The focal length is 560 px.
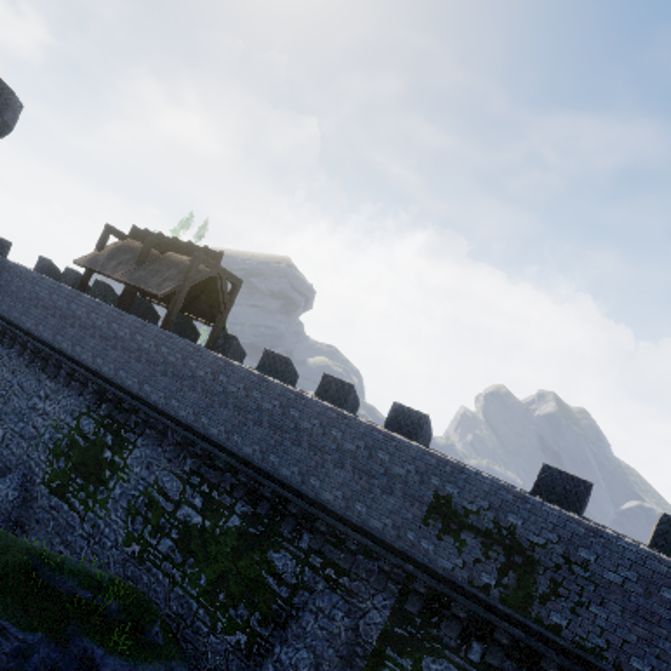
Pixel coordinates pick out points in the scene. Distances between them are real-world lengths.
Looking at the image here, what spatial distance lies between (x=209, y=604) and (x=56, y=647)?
4915 mm

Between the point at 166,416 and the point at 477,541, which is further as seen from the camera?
the point at 166,416

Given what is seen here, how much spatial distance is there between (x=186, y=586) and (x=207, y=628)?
1.43 m

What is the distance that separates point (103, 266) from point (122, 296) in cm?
160

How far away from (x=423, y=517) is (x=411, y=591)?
6.42 ft

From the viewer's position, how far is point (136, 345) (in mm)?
20028

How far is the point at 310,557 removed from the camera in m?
15.4

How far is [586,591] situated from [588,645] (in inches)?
40.9

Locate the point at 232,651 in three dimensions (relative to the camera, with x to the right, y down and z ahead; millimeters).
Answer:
(-3064, 9234, 15511)

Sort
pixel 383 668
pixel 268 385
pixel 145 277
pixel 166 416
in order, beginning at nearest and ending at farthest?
1. pixel 383 668
2. pixel 268 385
3. pixel 166 416
4. pixel 145 277

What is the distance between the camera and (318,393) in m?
21.1

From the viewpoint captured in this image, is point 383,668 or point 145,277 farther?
point 145,277

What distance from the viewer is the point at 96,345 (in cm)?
2099

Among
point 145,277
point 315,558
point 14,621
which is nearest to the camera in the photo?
point 14,621

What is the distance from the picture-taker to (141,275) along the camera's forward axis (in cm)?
2181

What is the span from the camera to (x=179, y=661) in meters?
13.9

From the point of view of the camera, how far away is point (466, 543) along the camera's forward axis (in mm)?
13501

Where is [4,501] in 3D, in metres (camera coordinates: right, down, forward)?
(-13.49, 6.78, 20.55)

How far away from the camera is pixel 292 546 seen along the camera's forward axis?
15.7 metres

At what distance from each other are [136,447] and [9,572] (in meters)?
6.25

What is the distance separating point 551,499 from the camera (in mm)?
17012

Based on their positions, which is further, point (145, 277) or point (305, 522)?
point (145, 277)

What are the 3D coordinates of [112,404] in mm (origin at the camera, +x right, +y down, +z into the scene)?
(-8636, 2670, 20204)
